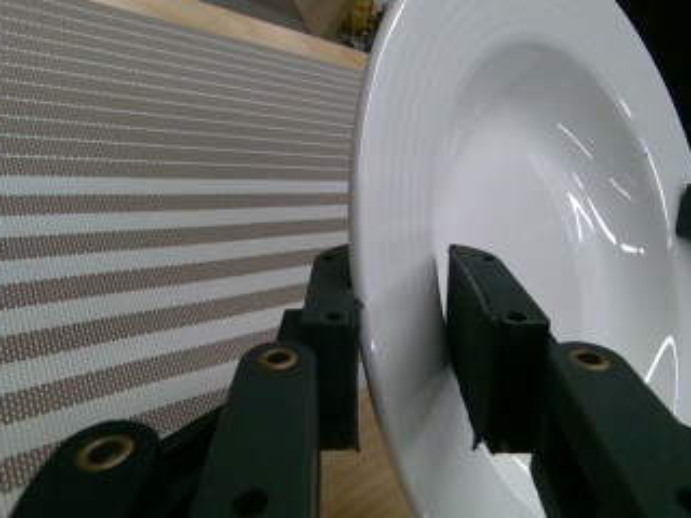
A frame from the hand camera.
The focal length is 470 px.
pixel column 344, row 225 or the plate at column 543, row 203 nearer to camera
The plate at column 543, row 203.
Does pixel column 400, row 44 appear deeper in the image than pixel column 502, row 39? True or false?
False.
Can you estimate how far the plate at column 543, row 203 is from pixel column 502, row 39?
Around 7.3cm.
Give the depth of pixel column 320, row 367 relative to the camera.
Around 7.8cm.
